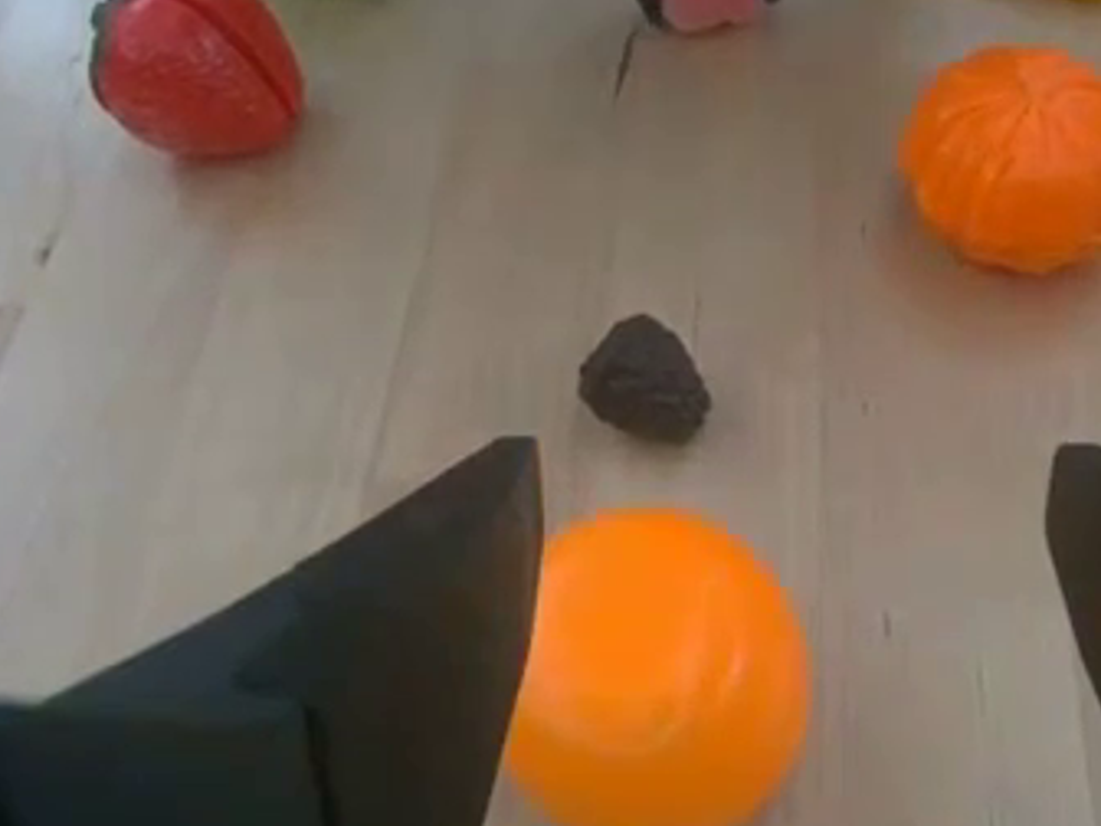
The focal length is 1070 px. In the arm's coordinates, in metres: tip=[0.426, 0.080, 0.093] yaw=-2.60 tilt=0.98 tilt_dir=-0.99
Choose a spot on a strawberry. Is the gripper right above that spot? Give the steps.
Strawberry: pixel (191, 60)
Where the gripper would land: (797, 695)
Offset right in the image: about -0.133 m
Offset up in the image: about 0.147 m
Image right, in the arm's axes = (cos(yaw), sin(yaw)) = (cos(-2.60), sin(-2.60)) = (-0.857, -0.516)
Image up, in the arm's axes = (-sin(yaw), cos(yaw)) = (0.516, -0.857)
Move = offset right * image right + offset up * image up = -0.133 * (-0.857, -0.516) + 0.147 * (0.516, -0.857) = (0.190, -0.057) m
Goal = tip + move = (0.426, 0.080) + (0.190, -0.057) = (0.616, 0.023) m
Length of the move = sqrt(0.190^2 + (-0.057)^2) = 0.198 m
Lined up (within 0.02 m)? 0.198 >= 0.02, so no
